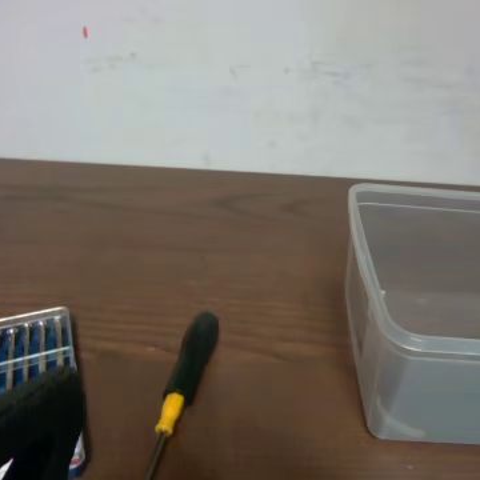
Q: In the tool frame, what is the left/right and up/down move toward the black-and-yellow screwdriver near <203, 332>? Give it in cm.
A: 7.2 to the left and 14.1 down
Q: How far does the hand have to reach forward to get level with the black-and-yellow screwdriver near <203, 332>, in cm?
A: 20.0
